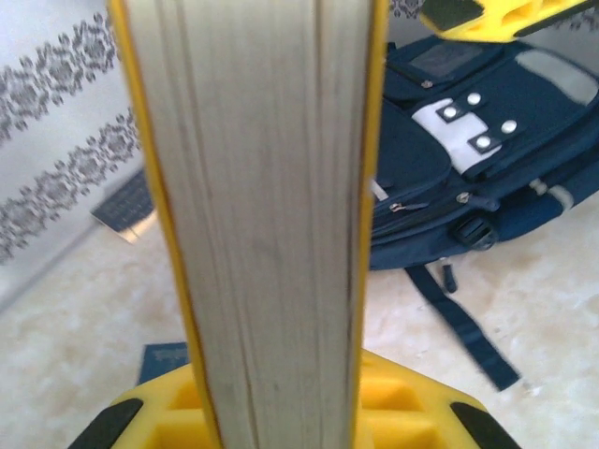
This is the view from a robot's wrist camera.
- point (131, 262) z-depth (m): 0.533
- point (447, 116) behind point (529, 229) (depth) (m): 0.069
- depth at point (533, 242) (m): 0.402
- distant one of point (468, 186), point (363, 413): point (468, 186)
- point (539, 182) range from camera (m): 0.395
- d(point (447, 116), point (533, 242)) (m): 0.175
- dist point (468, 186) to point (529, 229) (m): 0.074
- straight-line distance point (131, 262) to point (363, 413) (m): 0.533
